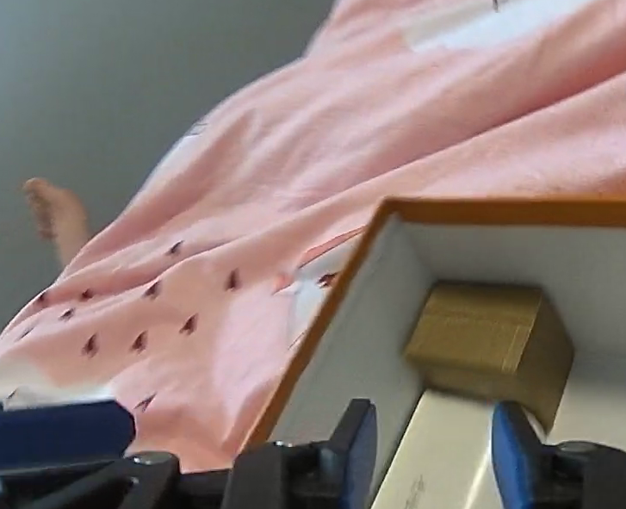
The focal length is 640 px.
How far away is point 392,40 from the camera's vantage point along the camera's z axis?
1.674 feet

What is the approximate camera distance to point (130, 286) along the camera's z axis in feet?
1.691

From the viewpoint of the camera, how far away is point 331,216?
442mm

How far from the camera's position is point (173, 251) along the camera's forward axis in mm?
514

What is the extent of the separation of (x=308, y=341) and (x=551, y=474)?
0.575 ft

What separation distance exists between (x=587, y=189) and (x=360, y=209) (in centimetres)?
16.4

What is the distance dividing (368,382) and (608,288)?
0.110 meters

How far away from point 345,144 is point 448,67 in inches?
3.70

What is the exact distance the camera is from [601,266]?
0.755 ft

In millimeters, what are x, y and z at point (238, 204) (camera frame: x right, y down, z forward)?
(-62, -41, 524)

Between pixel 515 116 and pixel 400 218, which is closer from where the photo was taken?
pixel 400 218

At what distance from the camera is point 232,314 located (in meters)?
0.445

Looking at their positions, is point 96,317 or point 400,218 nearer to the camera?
point 400,218

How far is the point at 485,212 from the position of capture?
9.65 inches

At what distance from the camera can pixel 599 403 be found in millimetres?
260

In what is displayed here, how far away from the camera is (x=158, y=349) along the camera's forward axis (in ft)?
1.478

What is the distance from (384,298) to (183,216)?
0.308 metres

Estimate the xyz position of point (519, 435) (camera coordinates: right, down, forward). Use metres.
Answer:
(0.034, 0.031, 0.101)

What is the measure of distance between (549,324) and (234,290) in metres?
0.251

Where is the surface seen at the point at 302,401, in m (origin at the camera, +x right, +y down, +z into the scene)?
(-0.005, 0.058, 0.249)

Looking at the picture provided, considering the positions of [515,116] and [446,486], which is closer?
[446,486]
